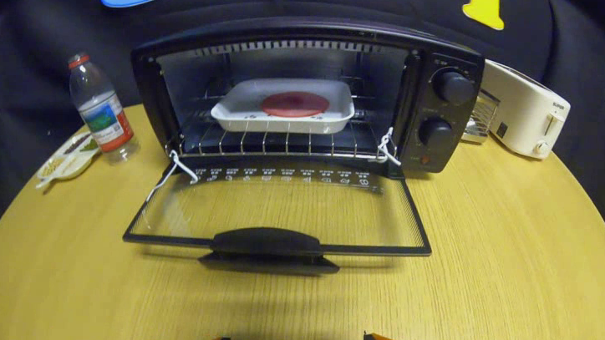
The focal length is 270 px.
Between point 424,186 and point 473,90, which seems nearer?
point 473,90

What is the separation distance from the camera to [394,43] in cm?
18.1

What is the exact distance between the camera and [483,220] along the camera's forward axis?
23.5 centimetres

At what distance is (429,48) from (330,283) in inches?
9.01

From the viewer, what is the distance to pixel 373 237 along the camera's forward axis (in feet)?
0.69

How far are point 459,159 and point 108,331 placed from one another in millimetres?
463

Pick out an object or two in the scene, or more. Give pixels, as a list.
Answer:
- white tray [283,118]

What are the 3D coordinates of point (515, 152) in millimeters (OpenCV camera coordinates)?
(391, -66, 384)

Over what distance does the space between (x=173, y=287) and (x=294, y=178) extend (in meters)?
0.17

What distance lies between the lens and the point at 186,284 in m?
0.17

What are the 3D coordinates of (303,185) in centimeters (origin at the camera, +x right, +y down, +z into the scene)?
(0.1, 1.7, 27.2)

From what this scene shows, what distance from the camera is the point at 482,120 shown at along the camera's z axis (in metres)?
0.39

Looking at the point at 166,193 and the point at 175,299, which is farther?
the point at 166,193

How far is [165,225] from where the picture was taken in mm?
220

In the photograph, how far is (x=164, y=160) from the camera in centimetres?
32.9

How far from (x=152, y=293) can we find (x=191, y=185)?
14.0 centimetres

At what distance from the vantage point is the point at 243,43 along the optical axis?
0.18 m
